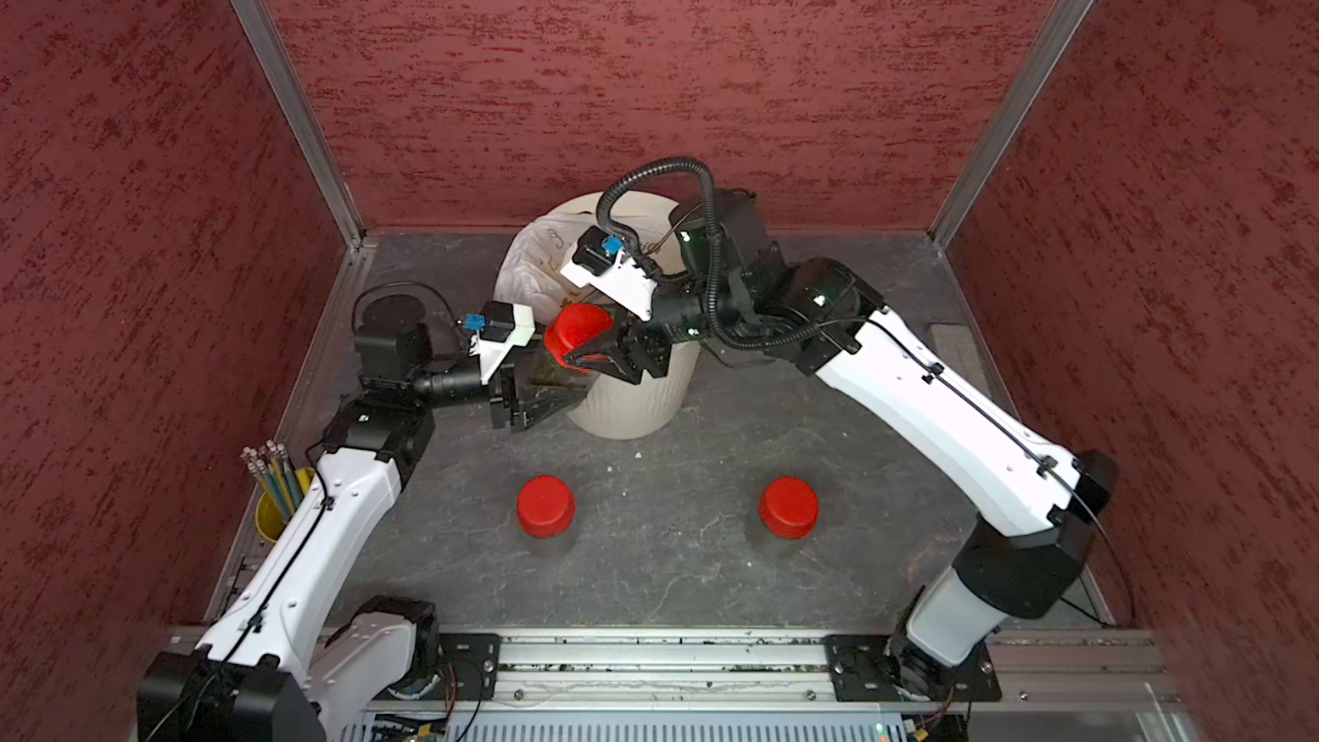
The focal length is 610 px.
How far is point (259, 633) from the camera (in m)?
0.41
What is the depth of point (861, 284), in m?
0.48
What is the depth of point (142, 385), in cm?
72.3
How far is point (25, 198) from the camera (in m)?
0.58
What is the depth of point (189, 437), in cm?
79.7
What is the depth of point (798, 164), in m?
1.13
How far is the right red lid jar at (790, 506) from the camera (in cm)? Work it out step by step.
True size ≈ 7.3 cm
Edge pixels: (762, 492), (817, 520)
Size in pixels = √((817 − 762)² + (520 − 492)²) = 62 px
Distance = focal length × true size / size in pixels = 610 × 7.3 / 62 = 71.8 cm
